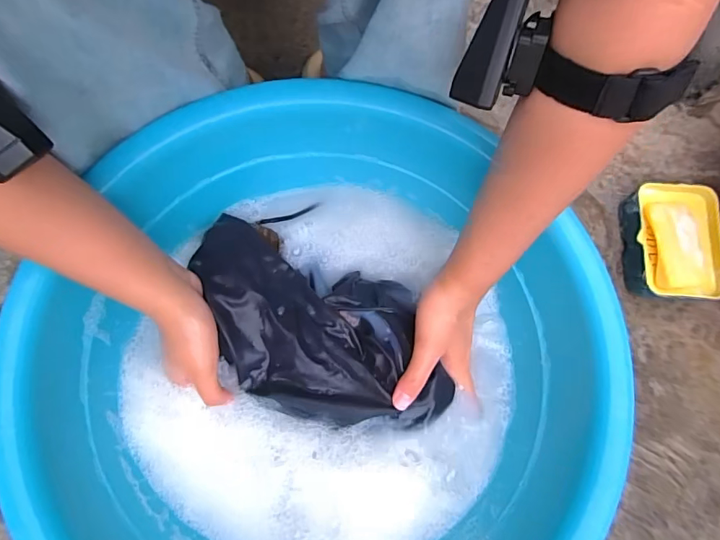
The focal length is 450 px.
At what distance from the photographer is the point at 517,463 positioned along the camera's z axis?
1.251ft

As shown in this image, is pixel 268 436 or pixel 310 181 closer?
pixel 268 436

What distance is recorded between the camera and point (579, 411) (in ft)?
1.161

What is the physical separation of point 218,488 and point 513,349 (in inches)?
11.72

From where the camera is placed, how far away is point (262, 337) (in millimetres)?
403

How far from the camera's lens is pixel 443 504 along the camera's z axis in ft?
1.247

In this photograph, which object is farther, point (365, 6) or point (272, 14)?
point (272, 14)

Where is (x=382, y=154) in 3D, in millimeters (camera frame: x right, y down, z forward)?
(21, -111, 439)

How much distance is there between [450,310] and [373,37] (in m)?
0.210

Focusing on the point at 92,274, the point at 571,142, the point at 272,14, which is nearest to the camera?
the point at 571,142

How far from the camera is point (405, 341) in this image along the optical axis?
39.8cm

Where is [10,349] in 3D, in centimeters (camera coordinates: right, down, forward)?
(-25.7, 5.8, 31.5)

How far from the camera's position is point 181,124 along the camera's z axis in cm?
37.7

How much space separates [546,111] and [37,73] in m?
0.296

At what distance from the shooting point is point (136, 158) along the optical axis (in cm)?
36.6

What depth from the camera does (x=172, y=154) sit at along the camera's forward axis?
38.4cm

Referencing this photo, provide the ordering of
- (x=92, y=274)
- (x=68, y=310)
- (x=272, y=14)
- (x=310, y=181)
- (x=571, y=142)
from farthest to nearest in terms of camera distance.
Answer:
1. (x=272, y=14)
2. (x=310, y=181)
3. (x=68, y=310)
4. (x=92, y=274)
5. (x=571, y=142)

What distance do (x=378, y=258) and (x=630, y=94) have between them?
10.14 inches

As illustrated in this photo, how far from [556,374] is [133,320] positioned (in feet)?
1.259

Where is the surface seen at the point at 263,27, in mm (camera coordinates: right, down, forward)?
(-130, -325, 608)

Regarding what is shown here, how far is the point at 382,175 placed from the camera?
0.465 metres

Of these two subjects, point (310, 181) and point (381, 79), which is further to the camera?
point (310, 181)

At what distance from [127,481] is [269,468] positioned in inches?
4.57
